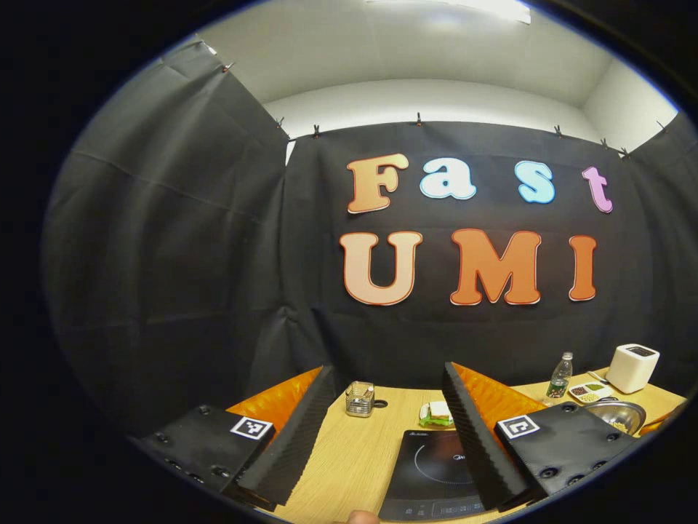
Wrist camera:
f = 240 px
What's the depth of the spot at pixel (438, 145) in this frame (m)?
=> 0.860 m
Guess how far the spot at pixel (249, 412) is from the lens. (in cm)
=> 8.1 cm
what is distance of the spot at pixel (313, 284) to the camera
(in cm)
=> 96.1 cm
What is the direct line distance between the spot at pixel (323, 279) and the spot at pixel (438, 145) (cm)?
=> 83.4 cm
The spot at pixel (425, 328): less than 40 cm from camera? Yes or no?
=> no
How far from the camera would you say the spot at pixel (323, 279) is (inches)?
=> 37.4 in
